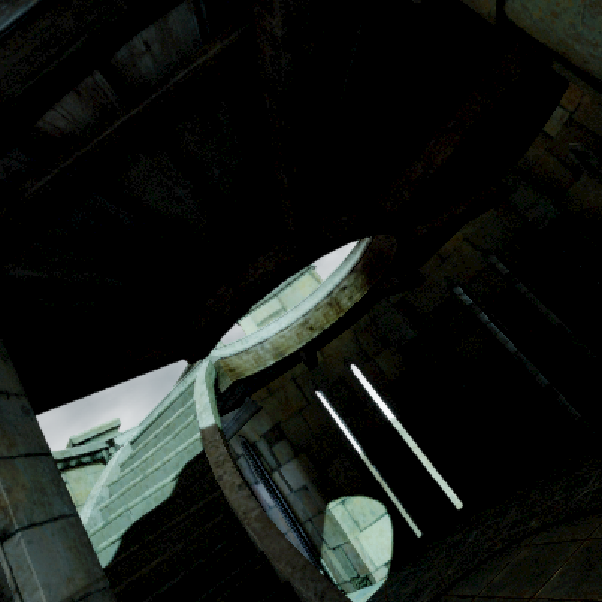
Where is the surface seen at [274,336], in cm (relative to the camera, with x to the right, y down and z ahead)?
(-54, 60, 804)

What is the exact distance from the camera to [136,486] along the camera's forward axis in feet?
21.5

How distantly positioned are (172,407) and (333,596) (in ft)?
13.3

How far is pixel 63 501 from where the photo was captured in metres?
2.28

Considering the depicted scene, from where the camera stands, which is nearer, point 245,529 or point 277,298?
point 245,529

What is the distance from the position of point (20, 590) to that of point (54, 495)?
49 centimetres

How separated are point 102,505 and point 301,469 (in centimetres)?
439

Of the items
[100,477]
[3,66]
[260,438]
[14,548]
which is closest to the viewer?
[14,548]

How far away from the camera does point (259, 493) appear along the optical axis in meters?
11.1

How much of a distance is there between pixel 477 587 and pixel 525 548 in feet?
2.65

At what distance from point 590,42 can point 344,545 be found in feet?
31.2

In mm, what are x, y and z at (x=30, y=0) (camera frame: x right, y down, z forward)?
(-1187, -1307, 1891)

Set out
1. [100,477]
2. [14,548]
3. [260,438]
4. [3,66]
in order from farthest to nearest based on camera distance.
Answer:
[260,438], [100,477], [3,66], [14,548]

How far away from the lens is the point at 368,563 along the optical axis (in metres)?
9.38

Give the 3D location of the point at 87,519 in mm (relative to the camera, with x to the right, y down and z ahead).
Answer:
(-2995, 3017, 6295)

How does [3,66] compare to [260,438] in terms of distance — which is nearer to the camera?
[3,66]

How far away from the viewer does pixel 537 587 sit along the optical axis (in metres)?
5.57

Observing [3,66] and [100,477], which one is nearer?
[3,66]

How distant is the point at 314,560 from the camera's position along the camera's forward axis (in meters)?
10.3

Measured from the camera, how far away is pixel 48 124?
2.15m

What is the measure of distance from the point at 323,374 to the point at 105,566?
6.17 m

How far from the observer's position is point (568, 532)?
638cm

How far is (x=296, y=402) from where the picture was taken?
10.4 m
